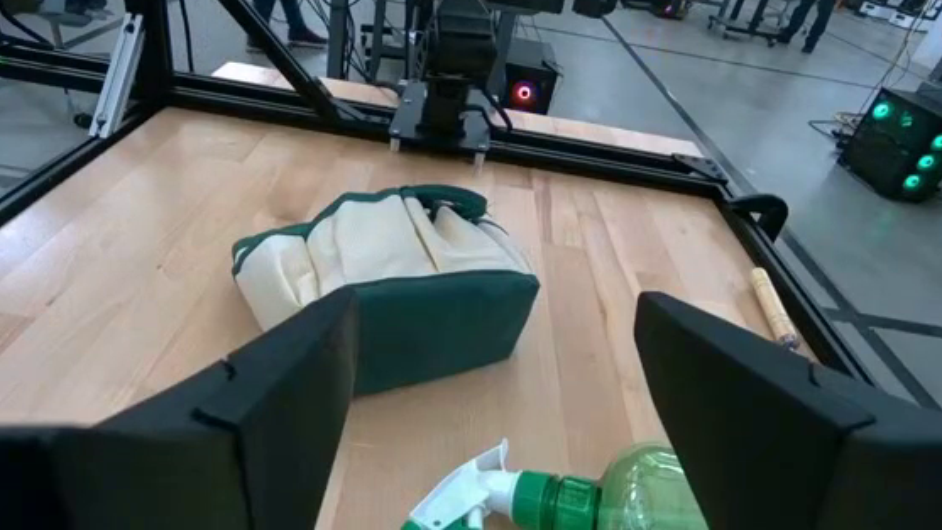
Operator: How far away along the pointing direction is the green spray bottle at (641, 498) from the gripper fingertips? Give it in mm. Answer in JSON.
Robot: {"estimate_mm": 109}
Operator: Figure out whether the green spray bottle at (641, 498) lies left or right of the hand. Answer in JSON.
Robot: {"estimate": "right"}
